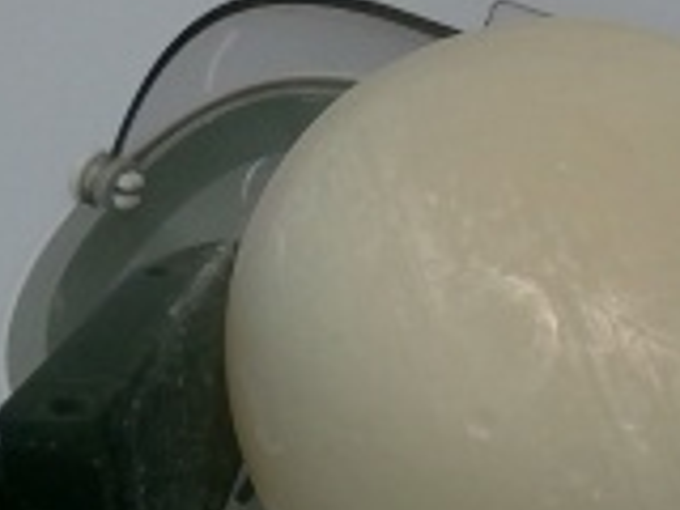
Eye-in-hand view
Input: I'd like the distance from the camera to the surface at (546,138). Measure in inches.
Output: 2.7
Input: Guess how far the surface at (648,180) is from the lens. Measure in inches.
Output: 2.7
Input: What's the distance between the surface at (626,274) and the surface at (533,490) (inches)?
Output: 0.7
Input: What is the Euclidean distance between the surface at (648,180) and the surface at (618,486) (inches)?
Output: 0.9
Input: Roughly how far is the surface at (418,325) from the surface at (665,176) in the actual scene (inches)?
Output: 0.9
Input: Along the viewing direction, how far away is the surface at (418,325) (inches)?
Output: 2.6
